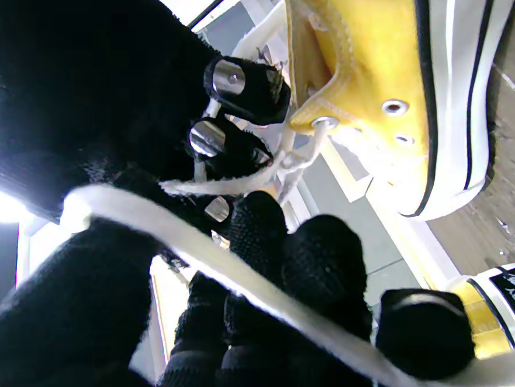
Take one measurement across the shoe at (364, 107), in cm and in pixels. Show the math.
Physical size: about 7.2 cm
Edge pixels: (298, 107), (485, 107)
Size in the image = 485 - 298 = 187 px
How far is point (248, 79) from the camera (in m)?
0.12
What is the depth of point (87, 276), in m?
0.06
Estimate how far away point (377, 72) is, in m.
0.10
